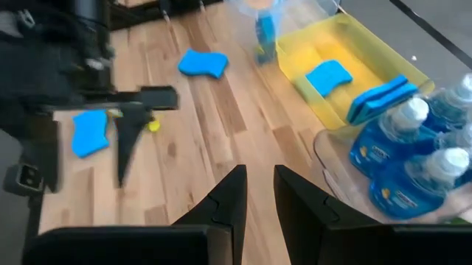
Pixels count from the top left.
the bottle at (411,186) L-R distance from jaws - 19.7 centimetres right
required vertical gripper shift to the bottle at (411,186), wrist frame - 10.8 centimetres down
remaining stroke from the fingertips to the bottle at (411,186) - 15.2 centimetres
